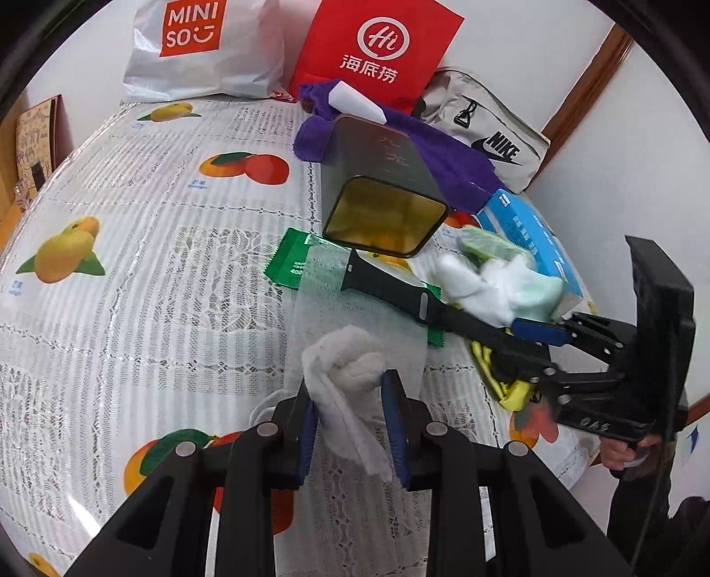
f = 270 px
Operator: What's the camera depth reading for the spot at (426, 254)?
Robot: 23.5 centimeters.
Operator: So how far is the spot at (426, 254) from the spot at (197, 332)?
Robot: 19.3 centimeters.
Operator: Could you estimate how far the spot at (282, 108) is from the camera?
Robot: 30.7 centimeters.
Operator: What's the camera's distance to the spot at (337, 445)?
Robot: 10.6 centimeters.
